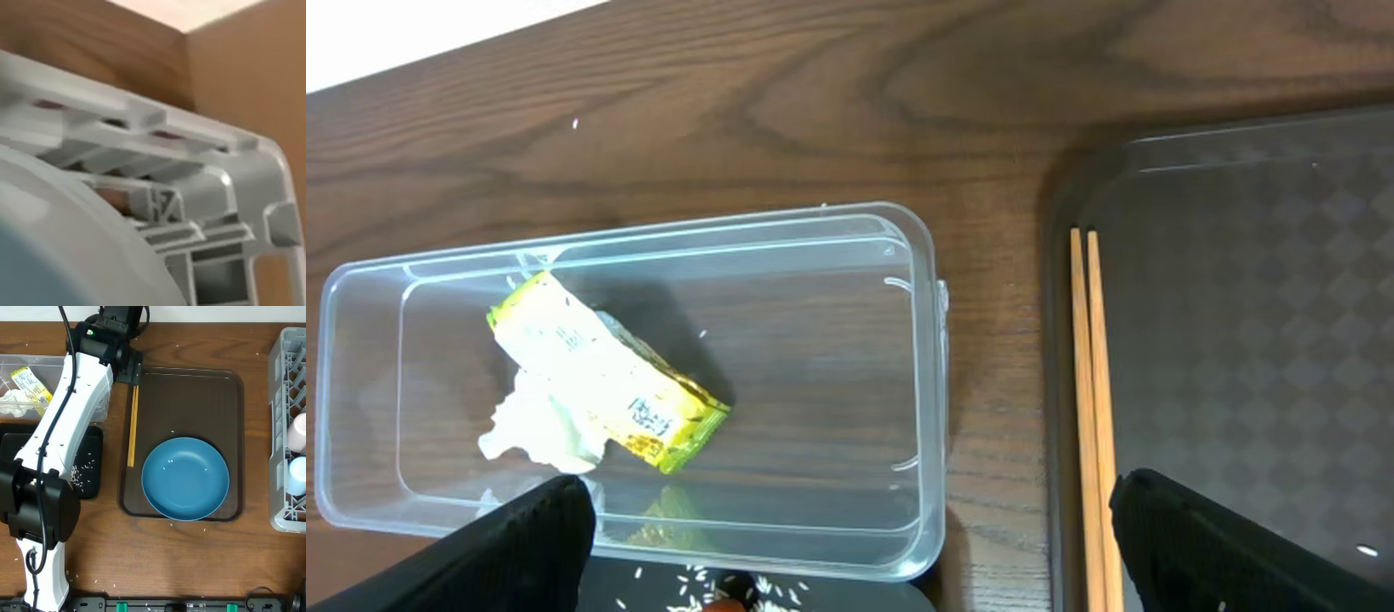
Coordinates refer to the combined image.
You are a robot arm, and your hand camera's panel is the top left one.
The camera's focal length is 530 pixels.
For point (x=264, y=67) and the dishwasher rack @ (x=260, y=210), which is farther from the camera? point (x=264, y=67)
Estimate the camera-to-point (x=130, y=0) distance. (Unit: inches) 16.5
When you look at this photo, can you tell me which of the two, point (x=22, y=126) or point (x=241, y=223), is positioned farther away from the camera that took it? point (x=241, y=223)
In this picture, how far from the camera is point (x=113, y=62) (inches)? 15.8
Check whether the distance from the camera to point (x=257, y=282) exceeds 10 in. yes
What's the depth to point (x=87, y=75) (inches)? 14.7
